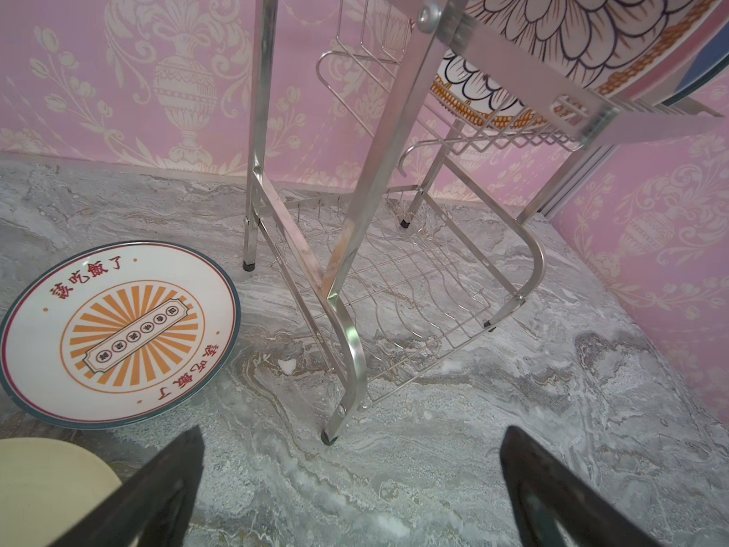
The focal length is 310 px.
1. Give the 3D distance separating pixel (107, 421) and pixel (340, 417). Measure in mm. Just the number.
195
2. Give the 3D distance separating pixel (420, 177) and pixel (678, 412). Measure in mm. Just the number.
599
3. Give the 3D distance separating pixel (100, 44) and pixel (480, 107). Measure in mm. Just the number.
462
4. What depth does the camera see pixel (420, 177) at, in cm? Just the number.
68.2
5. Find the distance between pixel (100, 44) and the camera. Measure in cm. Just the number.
36.4
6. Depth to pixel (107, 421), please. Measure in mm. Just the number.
249
